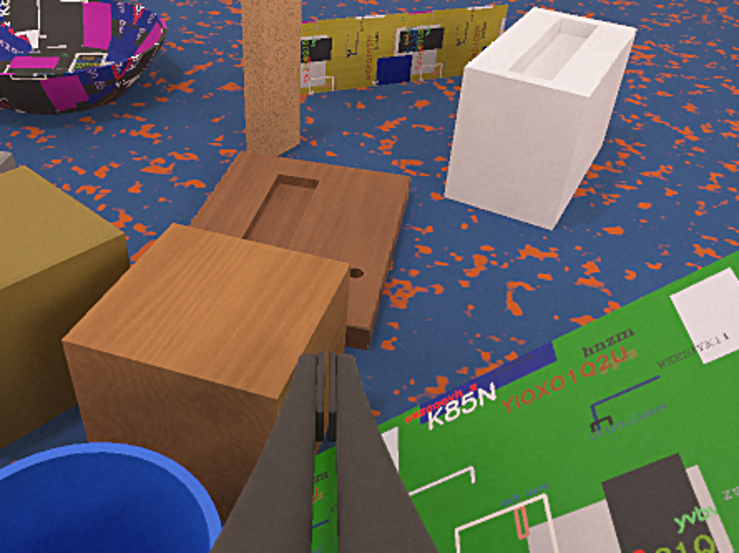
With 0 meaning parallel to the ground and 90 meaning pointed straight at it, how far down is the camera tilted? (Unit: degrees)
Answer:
about 37 deg
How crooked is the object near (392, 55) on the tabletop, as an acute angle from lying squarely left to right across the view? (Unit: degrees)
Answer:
about 25 deg
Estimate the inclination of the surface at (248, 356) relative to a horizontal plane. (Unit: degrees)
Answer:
about 0 deg
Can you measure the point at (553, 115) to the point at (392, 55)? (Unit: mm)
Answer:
about 147 mm
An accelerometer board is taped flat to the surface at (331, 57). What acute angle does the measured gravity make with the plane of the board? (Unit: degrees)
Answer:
about 0 deg
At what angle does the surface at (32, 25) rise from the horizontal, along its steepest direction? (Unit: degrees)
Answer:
about 52 deg
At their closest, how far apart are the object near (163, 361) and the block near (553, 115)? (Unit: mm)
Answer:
about 125 mm
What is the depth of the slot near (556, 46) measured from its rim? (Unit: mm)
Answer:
about 7 mm
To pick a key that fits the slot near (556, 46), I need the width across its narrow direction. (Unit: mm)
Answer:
about 17 mm
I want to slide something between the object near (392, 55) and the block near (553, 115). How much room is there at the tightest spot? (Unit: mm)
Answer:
about 60 mm
